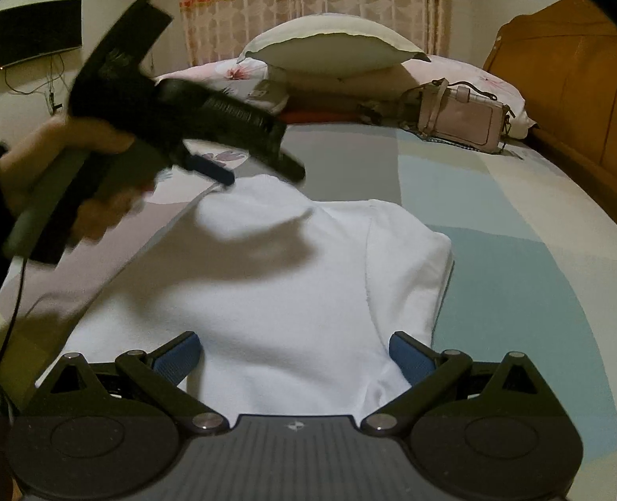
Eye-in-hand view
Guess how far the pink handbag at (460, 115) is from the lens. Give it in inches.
The pink handbag at (460, 115) lies at roughly 22.0 in from the camera.

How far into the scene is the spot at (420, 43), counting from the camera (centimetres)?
Along the camera's viewing axis, the spot at (420, 43) is 177.6 cm out.

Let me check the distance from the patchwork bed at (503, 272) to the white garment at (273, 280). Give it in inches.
As the crow flies, the patchwork bed at (503, 272) to the white garment at (273, 280) is 7.6 in.

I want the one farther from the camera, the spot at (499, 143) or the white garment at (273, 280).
Of the spot at (499, 143) and the white garment at (273, 280), the camera is farther from the spot at (499, 143).

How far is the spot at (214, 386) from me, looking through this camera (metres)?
The distance between the lens and the spot at (214, 386) is 0.132 m.

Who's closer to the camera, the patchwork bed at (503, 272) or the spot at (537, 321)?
Of the patchwork bed at (503, 272) and the spot at (537, 321), the lower depth value goes to the spot at (537, 321).

